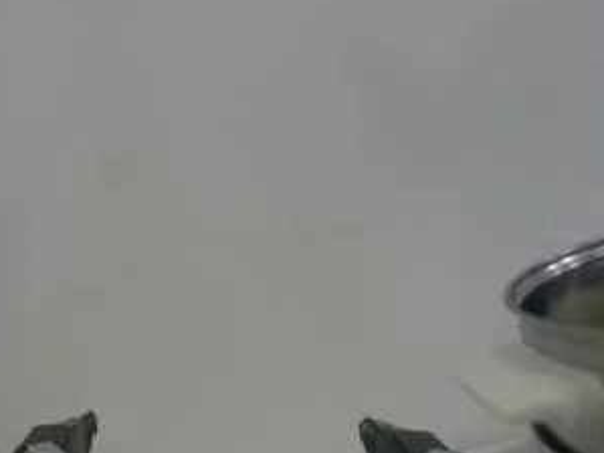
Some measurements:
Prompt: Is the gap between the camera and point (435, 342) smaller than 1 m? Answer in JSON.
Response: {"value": true}

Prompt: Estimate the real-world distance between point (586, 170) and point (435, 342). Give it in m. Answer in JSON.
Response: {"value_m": 0.221}

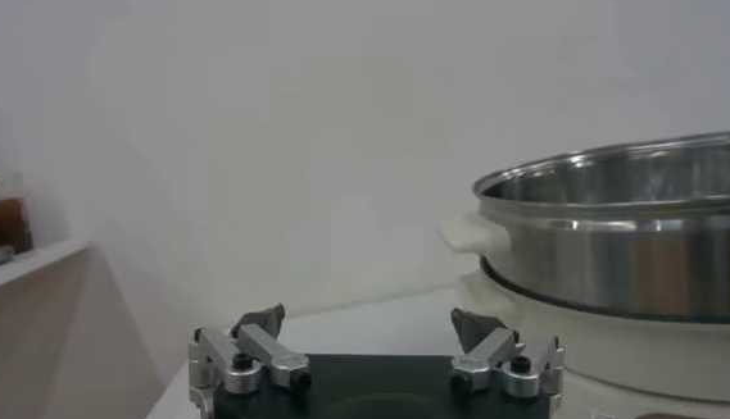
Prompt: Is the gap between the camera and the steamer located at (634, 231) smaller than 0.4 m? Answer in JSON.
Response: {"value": true}

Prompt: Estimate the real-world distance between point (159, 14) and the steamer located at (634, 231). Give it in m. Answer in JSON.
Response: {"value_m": 0.683}

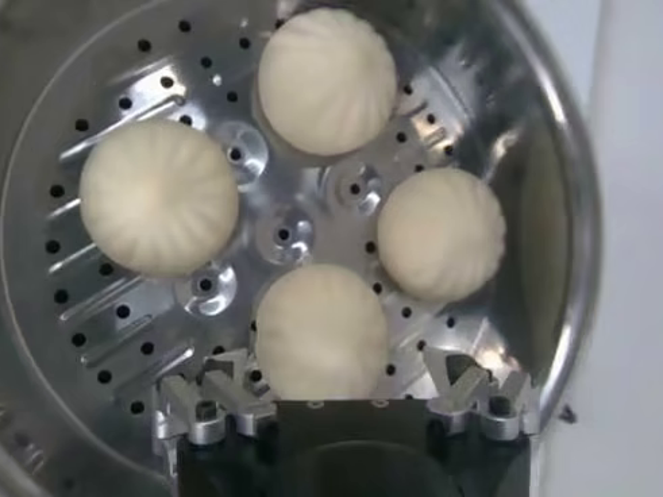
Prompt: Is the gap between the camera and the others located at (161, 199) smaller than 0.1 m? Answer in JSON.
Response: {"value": false}

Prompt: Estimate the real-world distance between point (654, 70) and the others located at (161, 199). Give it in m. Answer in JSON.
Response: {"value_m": 0.503}

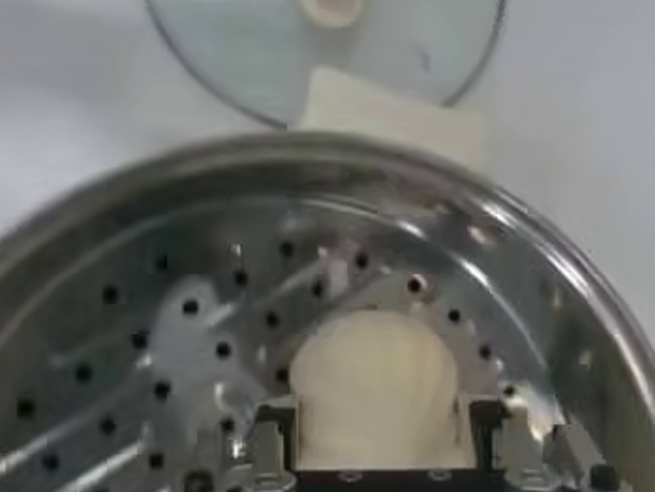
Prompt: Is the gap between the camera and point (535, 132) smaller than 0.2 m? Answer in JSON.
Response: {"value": false}

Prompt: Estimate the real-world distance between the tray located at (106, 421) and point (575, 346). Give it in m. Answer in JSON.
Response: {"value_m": 0.194}

